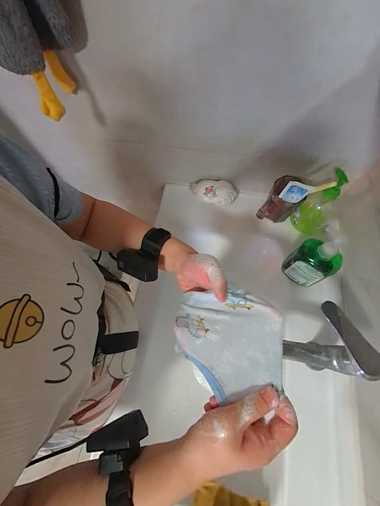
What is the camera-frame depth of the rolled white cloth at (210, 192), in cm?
57.2
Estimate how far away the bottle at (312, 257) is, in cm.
43.2
